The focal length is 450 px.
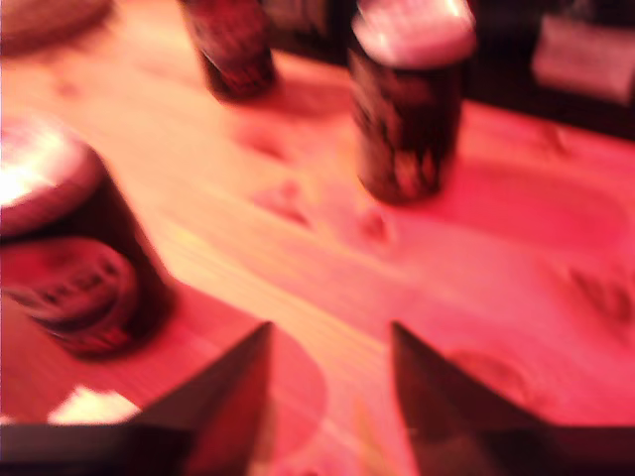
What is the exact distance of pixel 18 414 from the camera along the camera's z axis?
223 millimetres

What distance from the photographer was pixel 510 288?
0.24m

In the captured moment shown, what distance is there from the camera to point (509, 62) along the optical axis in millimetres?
320

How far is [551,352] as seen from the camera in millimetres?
218

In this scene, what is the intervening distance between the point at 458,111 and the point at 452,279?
9.4cm

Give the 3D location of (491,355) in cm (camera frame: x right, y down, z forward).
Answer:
(8.2, 5.6, 22.0)

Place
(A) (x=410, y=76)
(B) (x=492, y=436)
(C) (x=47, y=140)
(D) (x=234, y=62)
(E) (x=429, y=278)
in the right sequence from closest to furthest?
(B) (x=492, y=436) → (C) (x=47, y=140) → (A) (x=410, y=76) → (E) (x=429, y=278) → (D) (x=234, y=62)

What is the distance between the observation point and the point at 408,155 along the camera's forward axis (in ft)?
0.85

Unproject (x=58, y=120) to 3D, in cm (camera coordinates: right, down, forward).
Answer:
(-24.3, -11.0, 41.1)

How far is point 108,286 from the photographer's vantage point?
201mm

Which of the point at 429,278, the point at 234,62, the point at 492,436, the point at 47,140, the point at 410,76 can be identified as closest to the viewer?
the point at 492,436

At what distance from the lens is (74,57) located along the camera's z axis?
0.50 m

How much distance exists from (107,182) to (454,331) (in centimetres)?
17.8

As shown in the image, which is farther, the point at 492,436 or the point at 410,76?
the point at 410,76

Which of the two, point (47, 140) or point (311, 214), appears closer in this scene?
point (47, 140)

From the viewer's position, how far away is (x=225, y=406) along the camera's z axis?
0.284ft

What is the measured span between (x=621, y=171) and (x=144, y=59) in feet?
1.48

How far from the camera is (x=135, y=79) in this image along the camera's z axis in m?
0.45

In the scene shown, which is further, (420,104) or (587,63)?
(587,63)

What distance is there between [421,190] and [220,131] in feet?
0.60

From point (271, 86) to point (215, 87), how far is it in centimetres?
4.9

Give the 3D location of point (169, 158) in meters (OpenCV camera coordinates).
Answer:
(-0.123, -0.065, 0.356)

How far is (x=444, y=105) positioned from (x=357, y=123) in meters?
0.05
